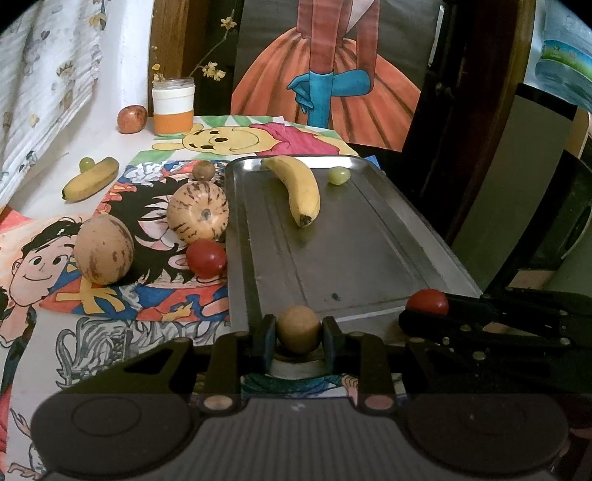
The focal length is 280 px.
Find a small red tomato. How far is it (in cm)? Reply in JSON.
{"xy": [205, 258], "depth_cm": 18.8}
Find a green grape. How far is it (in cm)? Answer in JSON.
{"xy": [339, 175], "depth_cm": 32.7}
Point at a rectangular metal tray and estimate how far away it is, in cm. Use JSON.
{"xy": [370, 259], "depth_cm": 24.2}
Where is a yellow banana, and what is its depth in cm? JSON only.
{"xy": [299, 188], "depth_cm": 26.4}
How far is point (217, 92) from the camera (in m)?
0.67
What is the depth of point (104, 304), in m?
0.16
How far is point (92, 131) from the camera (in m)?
0.36
